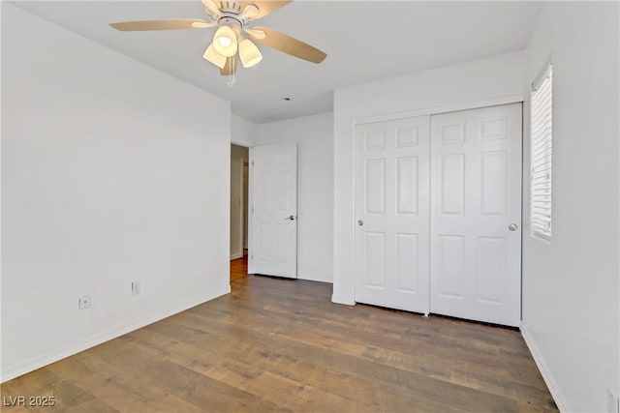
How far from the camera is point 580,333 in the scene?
1.39 meters

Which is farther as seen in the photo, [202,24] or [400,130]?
[400,130]

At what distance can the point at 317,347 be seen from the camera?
2.32m

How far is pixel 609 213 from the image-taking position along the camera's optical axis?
1145mm

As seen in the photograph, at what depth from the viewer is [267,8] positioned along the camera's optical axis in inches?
58.4

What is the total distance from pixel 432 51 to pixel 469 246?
1.82 metres

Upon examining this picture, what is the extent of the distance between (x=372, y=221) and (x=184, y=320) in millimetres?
2187

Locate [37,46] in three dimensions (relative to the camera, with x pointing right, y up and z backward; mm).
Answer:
(-1934, 1133, -2057)

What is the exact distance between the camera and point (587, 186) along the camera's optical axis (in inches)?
52.7

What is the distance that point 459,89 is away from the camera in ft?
9.14

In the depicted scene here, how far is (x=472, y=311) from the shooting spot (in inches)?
110

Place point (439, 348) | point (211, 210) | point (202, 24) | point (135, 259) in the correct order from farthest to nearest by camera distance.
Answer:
point (211, 210) → point (135, 259) → point (439, 348) → point (202, 24)

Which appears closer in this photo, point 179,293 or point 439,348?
point 439,348

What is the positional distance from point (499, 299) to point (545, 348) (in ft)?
2.64

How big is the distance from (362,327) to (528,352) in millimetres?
1274

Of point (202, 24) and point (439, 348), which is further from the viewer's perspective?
point (439, 348)

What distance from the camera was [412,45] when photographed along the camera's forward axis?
8.03ft

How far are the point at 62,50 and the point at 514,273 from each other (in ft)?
13.6

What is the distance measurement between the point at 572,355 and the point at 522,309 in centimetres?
122

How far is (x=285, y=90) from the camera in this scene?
3.39m

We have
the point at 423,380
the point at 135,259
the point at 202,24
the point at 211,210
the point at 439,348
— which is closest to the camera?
the point at 202,24

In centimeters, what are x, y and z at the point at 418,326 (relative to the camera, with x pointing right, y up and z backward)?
(101, -112, -271)

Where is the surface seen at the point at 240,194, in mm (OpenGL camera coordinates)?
(-1501, 252, -6285)
